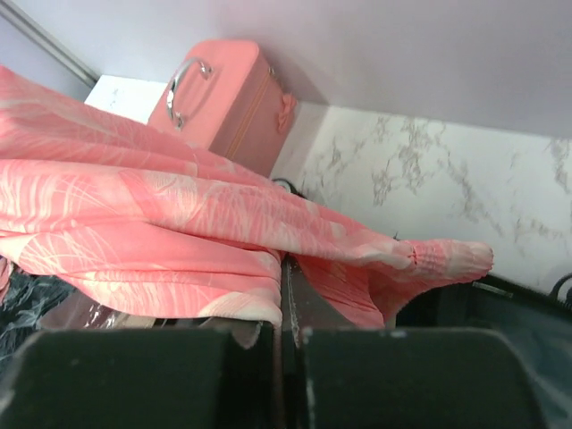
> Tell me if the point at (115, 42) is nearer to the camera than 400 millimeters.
no
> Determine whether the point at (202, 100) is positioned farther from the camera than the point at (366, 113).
no
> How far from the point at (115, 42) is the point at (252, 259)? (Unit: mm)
699 millimeters or so.
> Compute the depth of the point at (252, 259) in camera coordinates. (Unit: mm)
That's 119 millimeters.
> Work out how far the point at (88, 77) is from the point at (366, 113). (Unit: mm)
The distance is about 705 millimeters.
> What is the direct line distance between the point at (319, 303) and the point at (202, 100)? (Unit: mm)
Estimated: 399 millimeters.
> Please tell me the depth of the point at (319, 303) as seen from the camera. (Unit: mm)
Looks like 94 millimeters.
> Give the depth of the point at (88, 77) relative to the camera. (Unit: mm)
It's 838 millimeters away.
